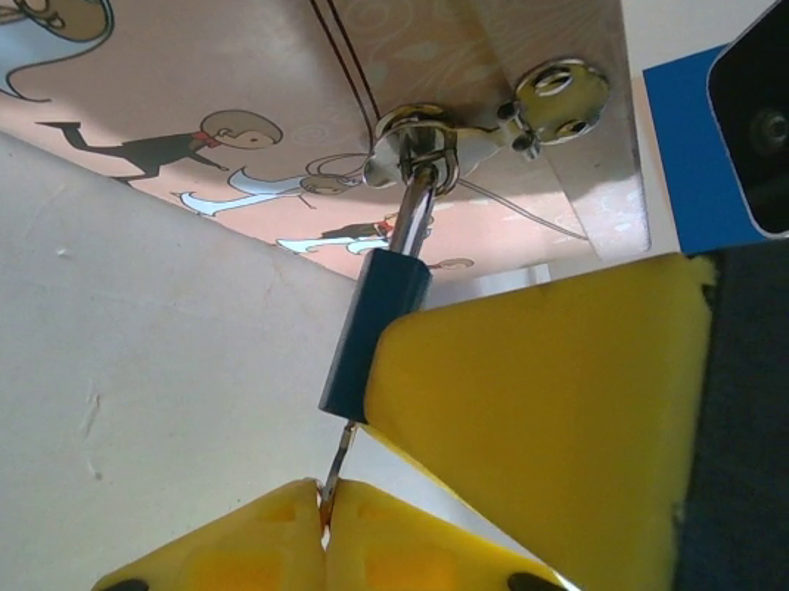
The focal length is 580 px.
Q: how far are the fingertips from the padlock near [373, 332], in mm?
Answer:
I'd put it at 33 mm.
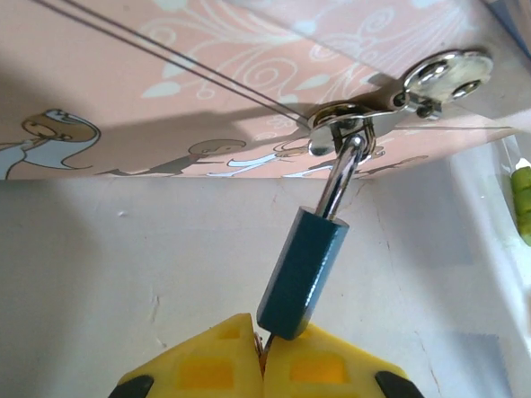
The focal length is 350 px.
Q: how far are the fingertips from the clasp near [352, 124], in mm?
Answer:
I'd put it at 58 mm.
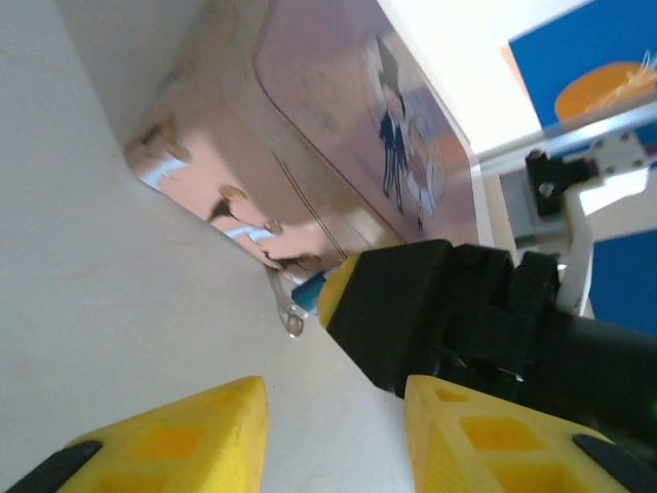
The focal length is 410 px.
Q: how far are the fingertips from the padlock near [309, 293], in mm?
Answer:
I'd put it at 141 mm.
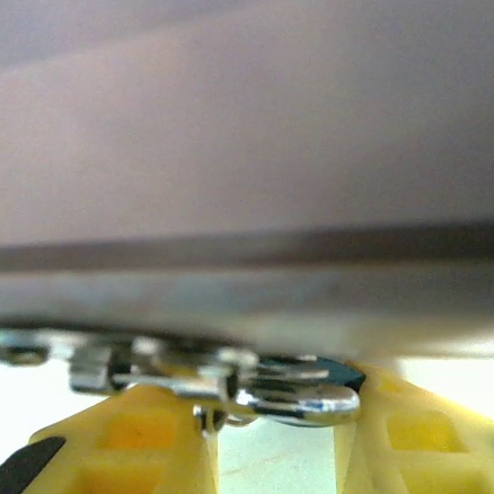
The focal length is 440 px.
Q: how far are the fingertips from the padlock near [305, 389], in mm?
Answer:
I'd put it at 29 mm.
